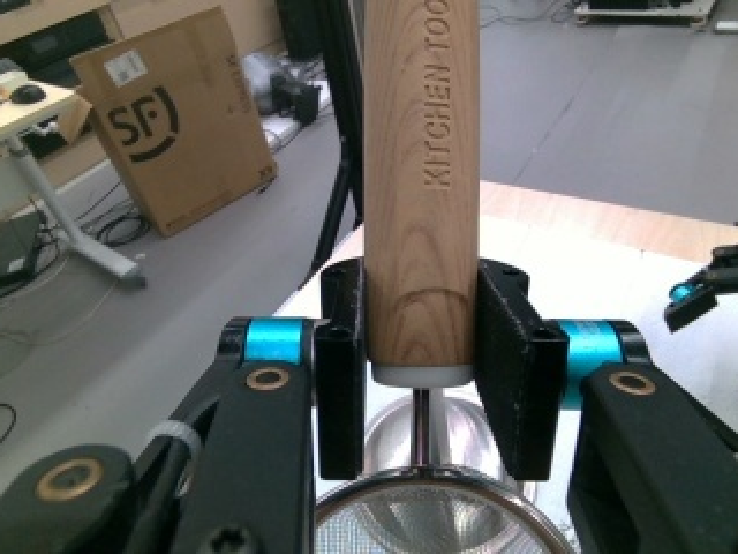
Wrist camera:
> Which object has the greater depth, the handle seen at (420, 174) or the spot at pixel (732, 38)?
spot at pixel (732, 38)
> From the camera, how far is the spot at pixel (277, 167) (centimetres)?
204.3
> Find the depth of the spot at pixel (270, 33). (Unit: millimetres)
2772
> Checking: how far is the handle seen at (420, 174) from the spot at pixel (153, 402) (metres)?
1.339
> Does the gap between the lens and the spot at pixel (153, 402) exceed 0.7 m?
Yes.
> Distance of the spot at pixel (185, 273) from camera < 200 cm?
Yes.
